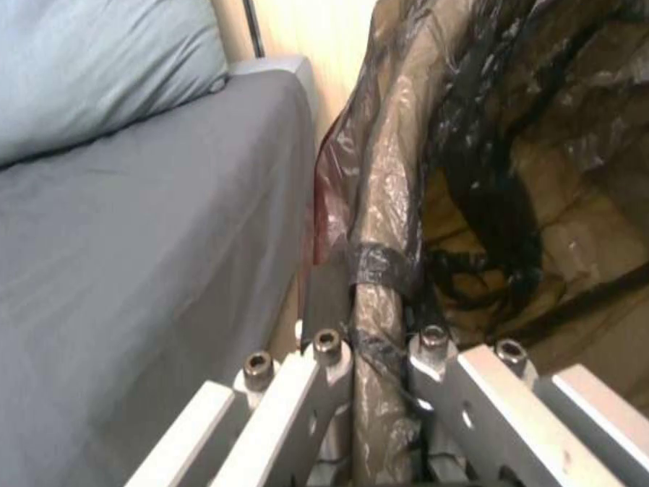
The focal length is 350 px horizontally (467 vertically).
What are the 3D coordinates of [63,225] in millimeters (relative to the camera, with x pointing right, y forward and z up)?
(-373, 510, 19)

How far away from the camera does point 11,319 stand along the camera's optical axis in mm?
389

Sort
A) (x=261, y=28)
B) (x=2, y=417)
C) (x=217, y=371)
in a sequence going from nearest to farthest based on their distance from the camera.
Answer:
(x=2, y=417) < (x=217, y=371) < (x=261, y=28)

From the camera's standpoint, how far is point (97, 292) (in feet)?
1.281

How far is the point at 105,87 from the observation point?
0.684 meters

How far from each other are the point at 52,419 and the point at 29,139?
59.5 cm

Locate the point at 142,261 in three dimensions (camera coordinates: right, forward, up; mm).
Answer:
(-210, 411, -16)

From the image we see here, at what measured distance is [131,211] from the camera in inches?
19.53

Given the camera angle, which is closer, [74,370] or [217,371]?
[74,370]

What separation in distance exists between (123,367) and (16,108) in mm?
597

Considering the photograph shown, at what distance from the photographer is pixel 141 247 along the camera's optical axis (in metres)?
0.433

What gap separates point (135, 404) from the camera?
338 mm

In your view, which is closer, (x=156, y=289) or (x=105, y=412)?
(x=105, y=412)

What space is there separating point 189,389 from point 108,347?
99 millimetres

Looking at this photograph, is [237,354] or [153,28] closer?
[237,354]

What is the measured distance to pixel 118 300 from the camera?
0.374 metres

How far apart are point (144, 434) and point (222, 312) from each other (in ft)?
0.486

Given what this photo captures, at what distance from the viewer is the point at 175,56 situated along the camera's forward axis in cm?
70.9

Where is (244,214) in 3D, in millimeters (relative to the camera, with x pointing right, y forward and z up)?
(-117, 525, 31)

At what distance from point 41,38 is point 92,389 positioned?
0.625 metres

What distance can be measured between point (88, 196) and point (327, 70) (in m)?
0.567

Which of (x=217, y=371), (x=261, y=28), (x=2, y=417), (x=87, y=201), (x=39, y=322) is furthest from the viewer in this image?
(x=261, y=28)

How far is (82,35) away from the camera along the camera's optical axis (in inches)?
26.71
